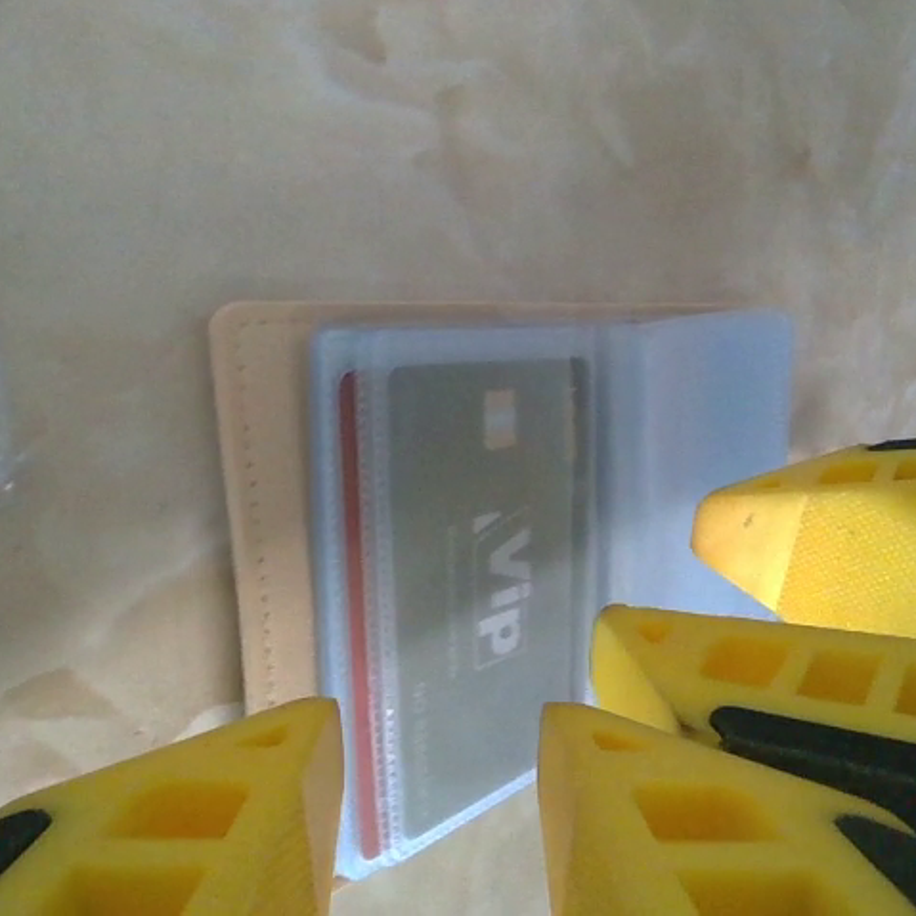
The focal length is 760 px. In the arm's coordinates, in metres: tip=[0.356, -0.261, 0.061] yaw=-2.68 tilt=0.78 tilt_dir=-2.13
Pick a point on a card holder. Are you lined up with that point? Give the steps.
Card holder: at (266, 496)
Where the gripper would land if lowered vertically: (273, 650)
Gap right in the picture ≈ -0.001 m
Gap up in the picture ≈ 0.026 m
Picture right, in the arm's axes = (cos(yaw), sin(yaw)) = (cos(-2.68), sin(-2.68)) = (-0.895, -0.445)
Picture up, in the arm's axes = (-sin(yaw), cos(yaw)) = (0.445, -0.895)
Move = gap right × picture right + gap up × picture up = -0.001 × (-0.895, -0.445) + 0.026 × (0.445, -0.895) = (0.012, -0.023) m
New position = tip + move = (0.356, -0.261) + (0.012, -0.023) = (0.368, -0.284) m
Length of the move = √(0.012² + (-0.023)²) = 0.026 m
Lined up (within 0.02 m)? 0.026 ≥ 0.02, so no
